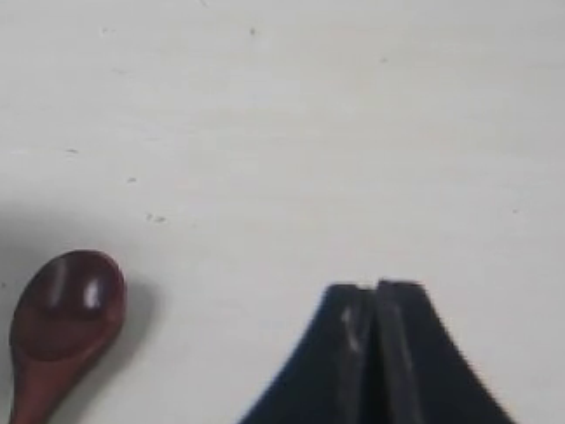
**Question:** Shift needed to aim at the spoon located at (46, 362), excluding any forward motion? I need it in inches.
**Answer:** 4.6 inches to the left and 4.6 inches down to line up with the spoon located at (46, 362).

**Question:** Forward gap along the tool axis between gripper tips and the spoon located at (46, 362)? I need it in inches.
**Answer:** The spoon located at (46, 362): 6.2 inches.

